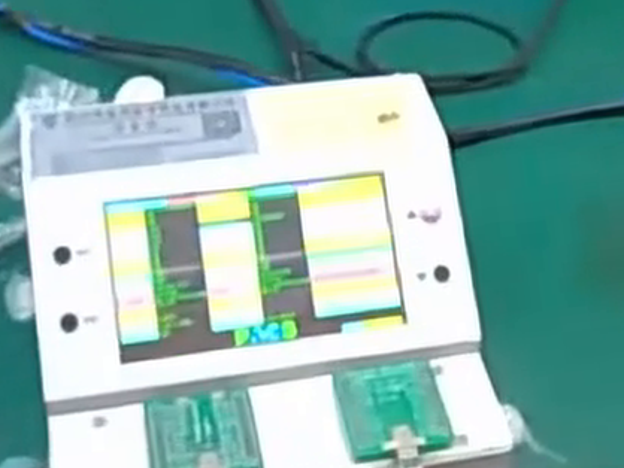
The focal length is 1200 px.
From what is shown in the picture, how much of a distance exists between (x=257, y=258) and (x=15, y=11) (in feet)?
0.92

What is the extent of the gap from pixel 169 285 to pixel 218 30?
23.7 centimetres

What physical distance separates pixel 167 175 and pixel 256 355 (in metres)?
0.08

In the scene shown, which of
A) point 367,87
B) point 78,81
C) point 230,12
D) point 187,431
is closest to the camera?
point 187,431

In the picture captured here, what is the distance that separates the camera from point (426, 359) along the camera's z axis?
1.558ft

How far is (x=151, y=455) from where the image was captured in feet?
1.45

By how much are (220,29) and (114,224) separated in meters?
0.23

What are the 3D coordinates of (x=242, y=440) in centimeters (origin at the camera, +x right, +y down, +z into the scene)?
(-2.5, 7.6, 44.7)

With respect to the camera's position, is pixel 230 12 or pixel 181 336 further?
pixel 230 12

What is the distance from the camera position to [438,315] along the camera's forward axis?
47.9 cm

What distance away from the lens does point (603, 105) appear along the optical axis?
62.4 cm

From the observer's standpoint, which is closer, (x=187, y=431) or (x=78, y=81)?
(x=187, y=431)

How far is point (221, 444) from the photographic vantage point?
444 millimetres

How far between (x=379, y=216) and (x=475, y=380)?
0.08 meters

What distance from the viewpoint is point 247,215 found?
478mm

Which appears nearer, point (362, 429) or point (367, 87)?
point (362, 429)

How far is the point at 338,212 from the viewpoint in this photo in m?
0.48

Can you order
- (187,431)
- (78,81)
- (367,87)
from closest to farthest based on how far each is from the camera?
(187,431) < (367,87) < (78,81)

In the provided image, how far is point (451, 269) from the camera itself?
48.2 cm

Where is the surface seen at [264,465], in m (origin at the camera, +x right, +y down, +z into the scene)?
(-0.017, 0.085, 0.442)

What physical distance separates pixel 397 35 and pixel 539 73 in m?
0.09

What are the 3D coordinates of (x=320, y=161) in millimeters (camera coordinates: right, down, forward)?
(3, -29, 486)

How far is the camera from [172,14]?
67.8 centimetres
